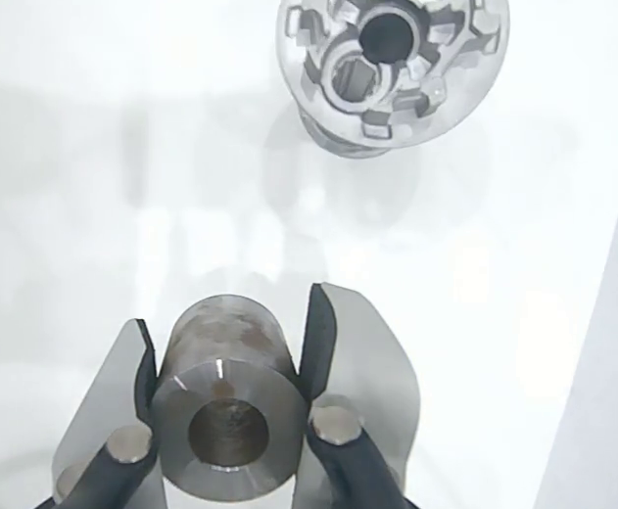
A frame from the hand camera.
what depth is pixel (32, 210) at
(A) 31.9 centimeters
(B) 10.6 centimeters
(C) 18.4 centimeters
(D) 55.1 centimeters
(C) 18.4 centimeters
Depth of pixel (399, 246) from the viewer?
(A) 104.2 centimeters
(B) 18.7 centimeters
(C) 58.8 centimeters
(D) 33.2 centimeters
(B) 18.7 centimeters
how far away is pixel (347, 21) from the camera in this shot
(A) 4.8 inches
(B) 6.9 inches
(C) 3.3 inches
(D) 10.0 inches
(A) 4.8 inches
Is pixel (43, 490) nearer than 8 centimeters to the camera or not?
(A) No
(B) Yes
(A) No
